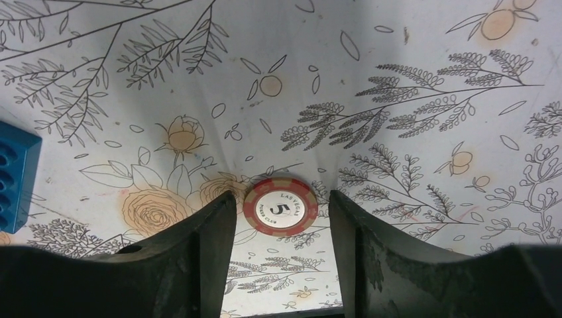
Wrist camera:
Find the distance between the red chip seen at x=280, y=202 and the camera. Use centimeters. About 14.8 centimeters
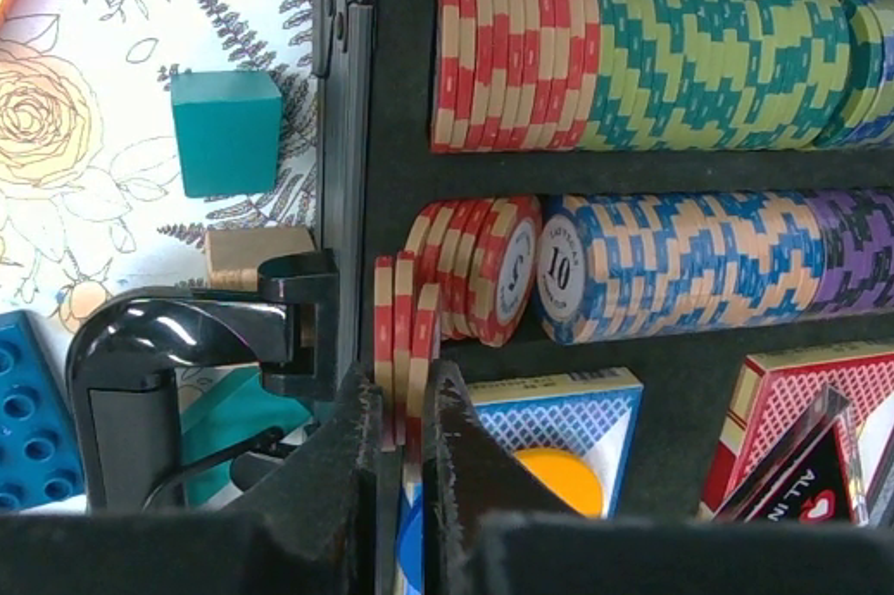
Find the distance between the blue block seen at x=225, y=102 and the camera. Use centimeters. About 17.0 centimeters
